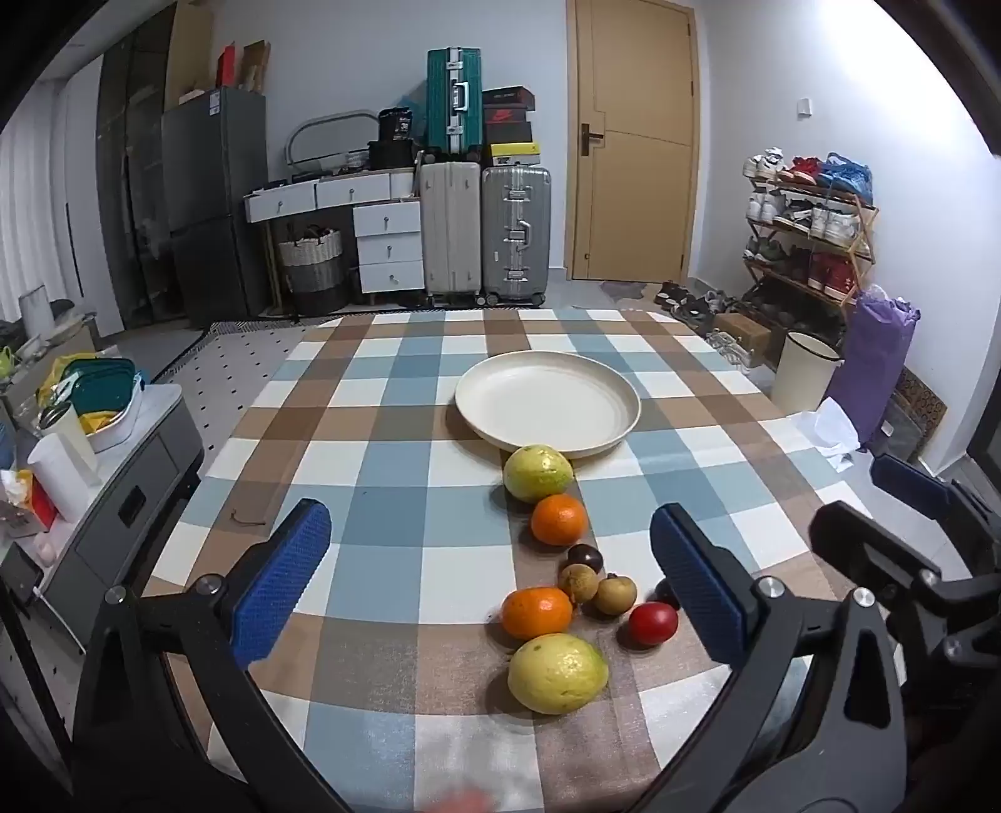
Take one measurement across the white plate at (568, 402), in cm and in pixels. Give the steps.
Real size ~ 19.7 cm
Opposite edges: (455, 391), (638, 415)
Size in pixels = sqrt((638 - 455)**2 + (415 - 391)**2) = 185 px
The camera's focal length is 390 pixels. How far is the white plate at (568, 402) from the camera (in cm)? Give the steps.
Distance from the camera = focal length * real size / size in pixels = 390 * 19.7 / 185 = 41.5 cm
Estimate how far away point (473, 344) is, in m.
0.572
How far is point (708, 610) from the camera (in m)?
0.069
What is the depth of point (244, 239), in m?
1.736
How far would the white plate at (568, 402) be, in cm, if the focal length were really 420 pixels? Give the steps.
Distance from the camera = focal length * real size / size in pixels = 420 * 19.7 / 185 = 44.7 cm
